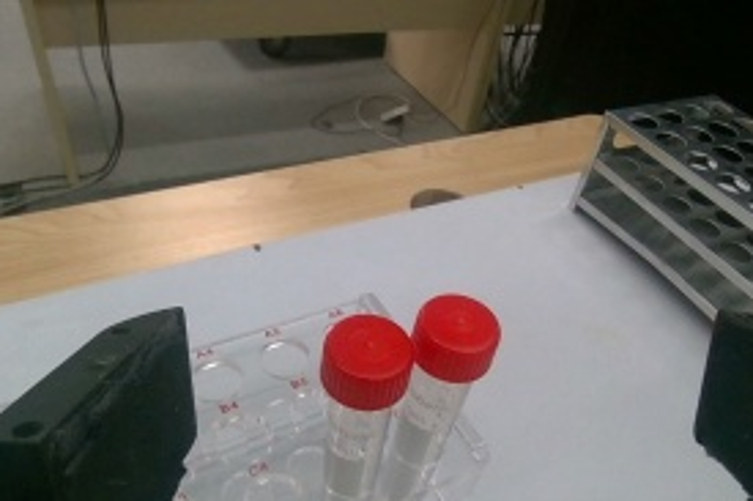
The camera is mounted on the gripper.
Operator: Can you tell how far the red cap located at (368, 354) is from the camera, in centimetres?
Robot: 13.3 cm
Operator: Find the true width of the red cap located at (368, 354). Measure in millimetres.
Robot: 20 mm
